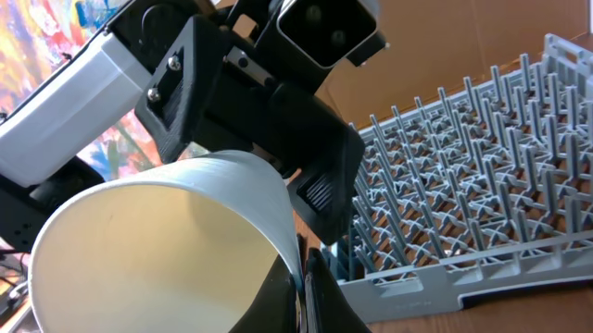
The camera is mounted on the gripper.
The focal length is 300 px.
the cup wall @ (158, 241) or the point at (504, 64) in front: The cup wall @ (158, 241).
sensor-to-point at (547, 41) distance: 0.605 m.
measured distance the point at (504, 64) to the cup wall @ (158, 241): 0.897 m.
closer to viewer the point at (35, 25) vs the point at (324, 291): The point at (324, 291).
